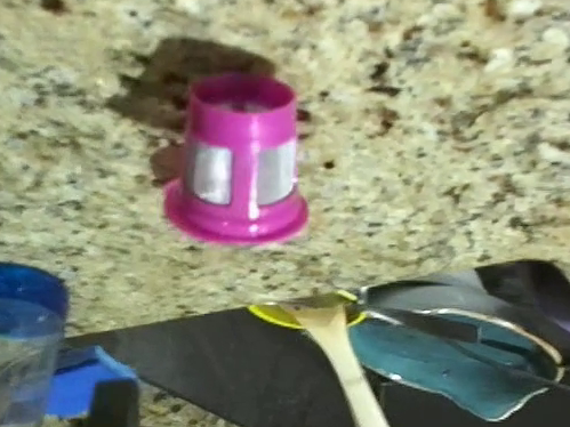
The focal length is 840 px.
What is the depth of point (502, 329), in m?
0.639
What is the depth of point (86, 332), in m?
0.570
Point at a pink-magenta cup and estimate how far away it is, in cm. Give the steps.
Position in the image: (232, 204)
Endpoints: (236, 74), (236, 244)
Size in pixels = 244 - 74 = 170 px
Physical size ≈ 6.2 cm
Distance from the camera = focal length × physical size / size in pixels = 840 × 6.2 / 170 = 30.6 cm
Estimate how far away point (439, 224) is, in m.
0.365
